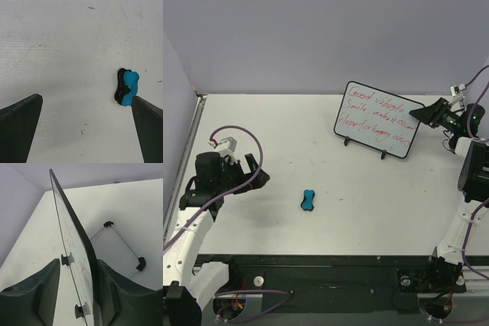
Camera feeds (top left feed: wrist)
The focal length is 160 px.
Tell me how much farther the gripper must advance to line up with the eraser at pixel x=127, y=87. A rough figure will do.
11 centimetres
Is the gripper currently to the right of the eraser at pixel x=127, y=87, so that it must move left?
No
